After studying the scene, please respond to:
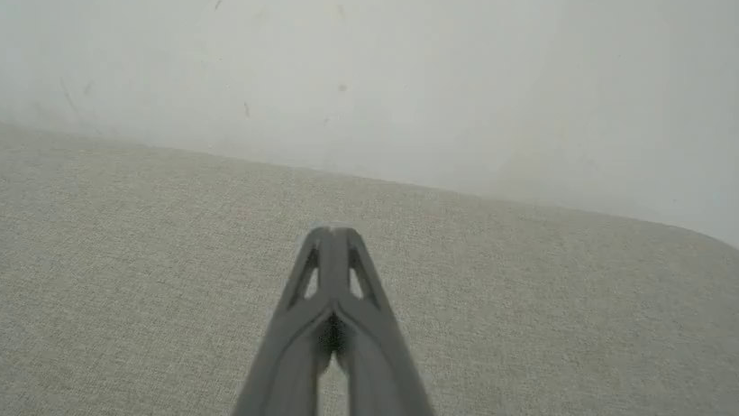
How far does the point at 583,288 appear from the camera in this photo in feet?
1.144

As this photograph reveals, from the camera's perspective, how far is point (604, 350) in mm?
299

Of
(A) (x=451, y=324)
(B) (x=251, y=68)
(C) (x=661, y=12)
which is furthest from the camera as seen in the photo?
(B) (x=251, y=68)

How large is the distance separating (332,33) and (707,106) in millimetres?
420

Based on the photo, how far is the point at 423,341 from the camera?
10.94 inches

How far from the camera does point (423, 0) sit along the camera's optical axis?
463mm

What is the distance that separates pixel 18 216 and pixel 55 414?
7.21 inches

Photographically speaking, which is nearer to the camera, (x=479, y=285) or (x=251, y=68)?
(x=479, y=285)

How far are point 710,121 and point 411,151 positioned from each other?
0.333m

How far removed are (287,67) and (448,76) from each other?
190 mm

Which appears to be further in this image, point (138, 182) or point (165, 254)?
point (138, 182)

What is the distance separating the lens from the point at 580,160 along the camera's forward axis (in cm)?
55.8

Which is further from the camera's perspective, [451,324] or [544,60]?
[544,60]

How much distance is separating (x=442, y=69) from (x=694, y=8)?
0.248 metres

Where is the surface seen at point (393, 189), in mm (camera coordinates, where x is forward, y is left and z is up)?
(441, -23, 18)

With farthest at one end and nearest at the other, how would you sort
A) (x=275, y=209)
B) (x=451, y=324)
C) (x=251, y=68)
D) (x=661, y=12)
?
(x=251, y=68) > (x=661, y=12) > (x=275, y=209) > (x=451, y=324)

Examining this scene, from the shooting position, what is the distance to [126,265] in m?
0.289

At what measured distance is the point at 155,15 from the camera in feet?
1.648

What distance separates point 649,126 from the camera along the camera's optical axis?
0.521m

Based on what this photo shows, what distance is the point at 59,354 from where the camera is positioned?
9.11 inches

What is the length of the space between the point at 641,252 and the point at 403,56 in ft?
1.000

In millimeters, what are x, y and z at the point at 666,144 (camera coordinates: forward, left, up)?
(532, -343, 73)

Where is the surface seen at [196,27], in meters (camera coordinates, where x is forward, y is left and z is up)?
(0.507, 0.206, 0.215)
